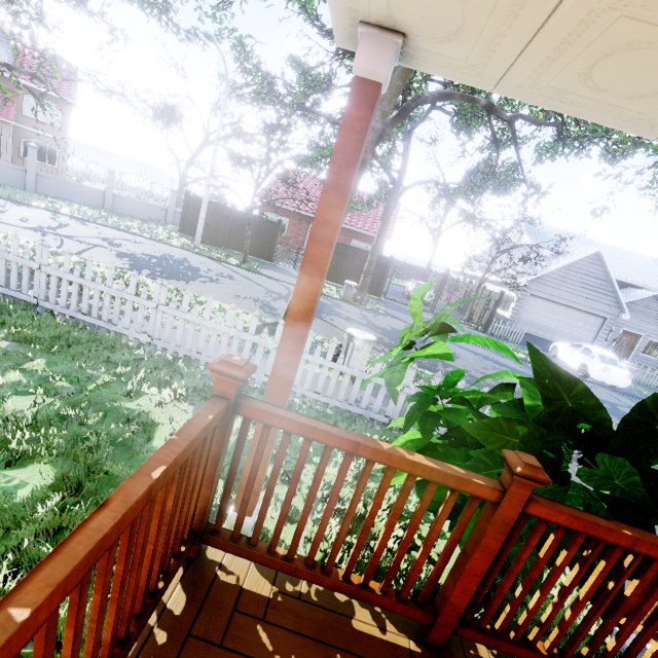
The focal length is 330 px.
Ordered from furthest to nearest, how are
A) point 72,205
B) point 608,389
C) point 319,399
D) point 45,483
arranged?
1. point 72,205
2. point 608,389
3. point 319,399
4. point 45,483

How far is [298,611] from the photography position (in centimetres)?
158

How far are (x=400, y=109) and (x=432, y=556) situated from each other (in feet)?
27.9

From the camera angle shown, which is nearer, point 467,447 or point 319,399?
point 467,447

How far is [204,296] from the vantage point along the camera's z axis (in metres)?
9.84

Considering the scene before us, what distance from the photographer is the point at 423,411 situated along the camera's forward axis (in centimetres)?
282

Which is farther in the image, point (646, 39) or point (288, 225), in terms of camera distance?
point (288, 225)

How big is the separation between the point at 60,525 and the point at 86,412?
4.62 feet

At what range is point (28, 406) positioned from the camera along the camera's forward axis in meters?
3.34

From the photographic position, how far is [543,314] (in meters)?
21.1

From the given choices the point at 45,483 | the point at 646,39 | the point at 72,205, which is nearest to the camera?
the point at 646,39

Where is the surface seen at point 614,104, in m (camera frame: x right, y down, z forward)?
(1.53, -1.20, 1.76)

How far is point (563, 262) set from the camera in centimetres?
2000

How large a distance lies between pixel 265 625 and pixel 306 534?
1.48 m

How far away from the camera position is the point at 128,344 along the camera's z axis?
516 cm

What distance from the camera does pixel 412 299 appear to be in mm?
3123

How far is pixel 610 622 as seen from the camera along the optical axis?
1.49m

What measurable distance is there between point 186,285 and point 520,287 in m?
20.0

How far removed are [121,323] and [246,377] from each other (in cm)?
586

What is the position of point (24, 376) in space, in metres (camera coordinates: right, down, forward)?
(-3.46, 0.54, 3.74)

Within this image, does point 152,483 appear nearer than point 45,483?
Yes

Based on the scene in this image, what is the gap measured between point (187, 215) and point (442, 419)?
21.2 meters

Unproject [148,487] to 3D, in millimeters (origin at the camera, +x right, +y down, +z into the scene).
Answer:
(-488, 429, 889)
